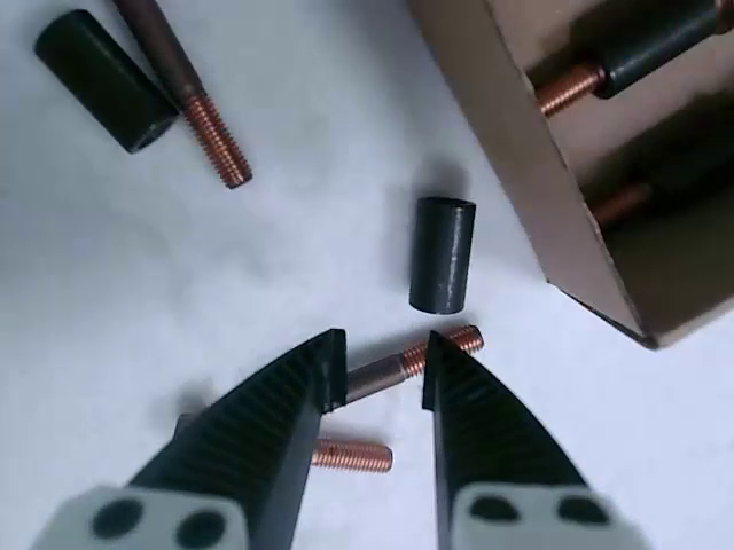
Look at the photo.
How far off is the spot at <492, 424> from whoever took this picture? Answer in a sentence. That's 0.099 m.
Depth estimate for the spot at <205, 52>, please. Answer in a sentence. The camera is 0.149 m from the spot at <205, 52>.
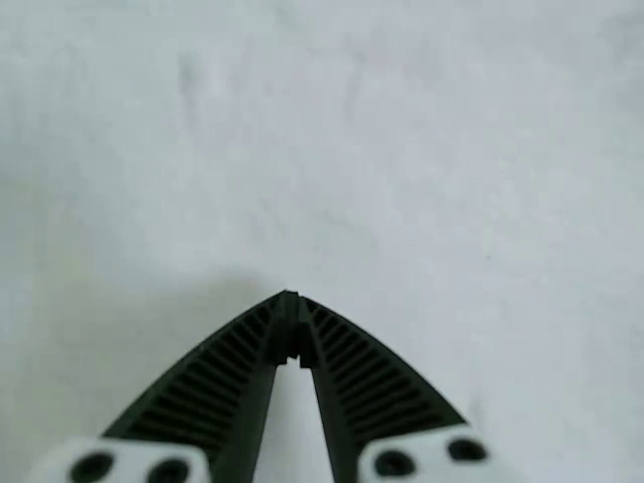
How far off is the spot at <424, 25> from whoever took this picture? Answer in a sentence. That's 0.195 m.
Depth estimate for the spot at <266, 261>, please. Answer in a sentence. The camera is 0.172 m from the spot at <266, 261>.
